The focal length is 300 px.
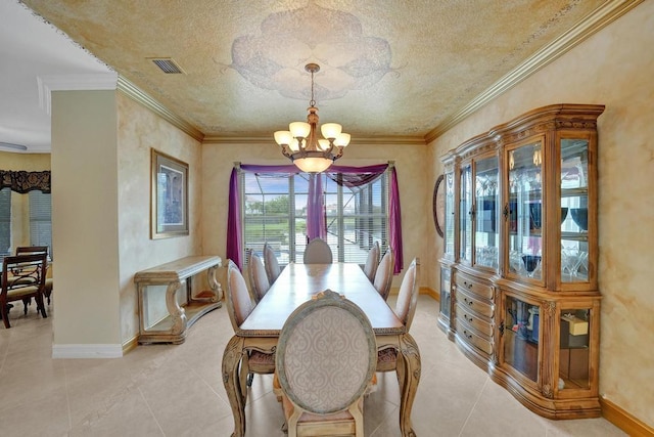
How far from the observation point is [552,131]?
203 cm

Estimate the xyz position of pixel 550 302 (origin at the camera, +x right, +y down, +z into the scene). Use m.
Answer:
(1.51, 0.57, 2.01)

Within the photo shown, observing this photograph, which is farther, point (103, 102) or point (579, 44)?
point (103, 102)

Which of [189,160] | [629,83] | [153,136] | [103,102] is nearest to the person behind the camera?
[629,83]

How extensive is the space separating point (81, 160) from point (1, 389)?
200 cm

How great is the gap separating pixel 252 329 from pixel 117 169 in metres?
2.32

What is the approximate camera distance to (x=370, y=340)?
1307 mm

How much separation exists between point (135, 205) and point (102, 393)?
176 cm

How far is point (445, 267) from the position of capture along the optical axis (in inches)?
136

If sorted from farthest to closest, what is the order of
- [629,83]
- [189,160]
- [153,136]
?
[189,160], [153,136], [629,83]

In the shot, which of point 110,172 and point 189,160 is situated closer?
point 110,172

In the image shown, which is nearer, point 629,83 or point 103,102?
point 629,83

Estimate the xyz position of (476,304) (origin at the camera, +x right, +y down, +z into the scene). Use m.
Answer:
(1.39, 0.80, 2.76)

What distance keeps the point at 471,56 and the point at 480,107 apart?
1.11 metres

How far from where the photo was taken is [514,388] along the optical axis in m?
2.23

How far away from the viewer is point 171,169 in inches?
153

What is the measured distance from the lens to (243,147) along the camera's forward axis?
4934 millimetres

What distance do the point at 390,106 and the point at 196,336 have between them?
11.7 feet

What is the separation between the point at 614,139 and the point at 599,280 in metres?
0.94

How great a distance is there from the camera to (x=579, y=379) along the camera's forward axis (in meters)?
2.05

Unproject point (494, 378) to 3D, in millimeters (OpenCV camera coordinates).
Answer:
(1376, 1313, 2445)

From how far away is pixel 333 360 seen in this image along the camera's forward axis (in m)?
1.29

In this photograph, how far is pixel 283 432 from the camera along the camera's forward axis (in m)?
1.87
